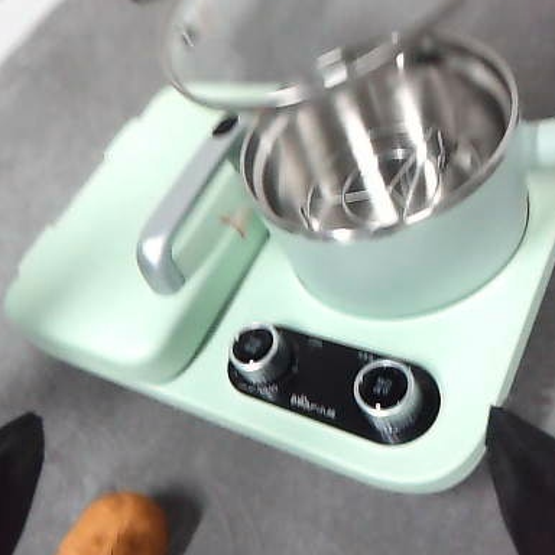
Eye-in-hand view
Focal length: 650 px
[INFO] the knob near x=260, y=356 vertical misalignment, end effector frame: down by 0.11 metres
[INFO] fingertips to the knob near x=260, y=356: 0.26 metres
